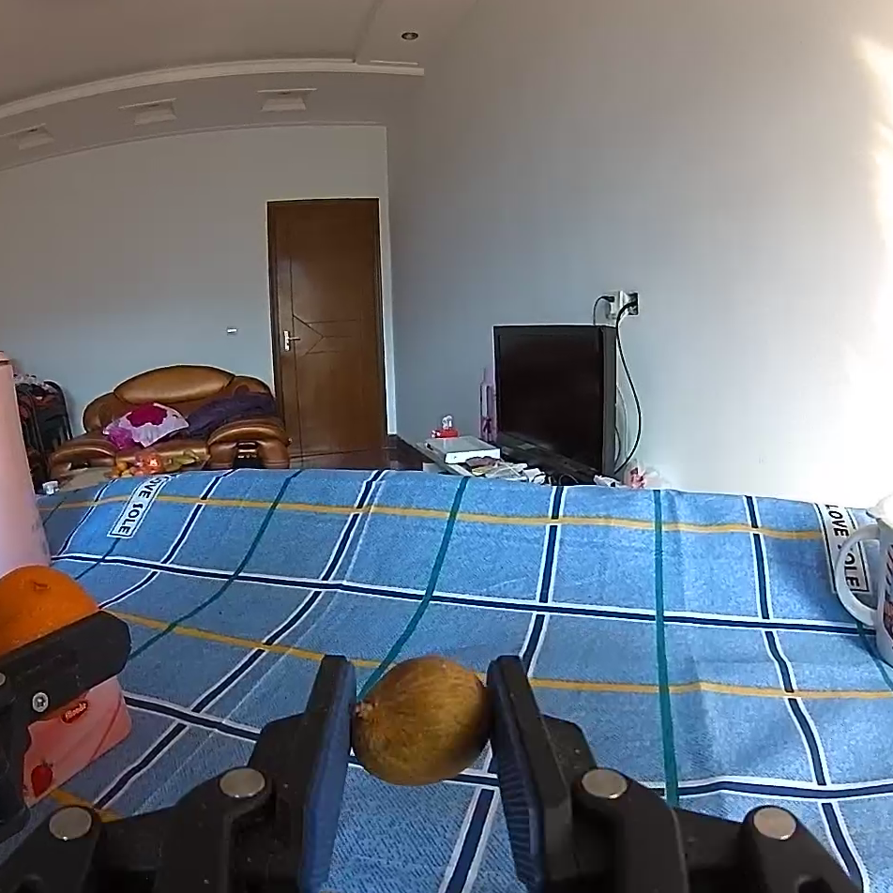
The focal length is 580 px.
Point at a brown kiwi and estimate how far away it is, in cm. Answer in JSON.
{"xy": [427, 718], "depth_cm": 10.4}
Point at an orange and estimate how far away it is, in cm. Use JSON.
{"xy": [36, 599], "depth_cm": 13.5}
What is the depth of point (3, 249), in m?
3.22
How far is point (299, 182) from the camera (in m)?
3.85
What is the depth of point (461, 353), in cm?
306.4
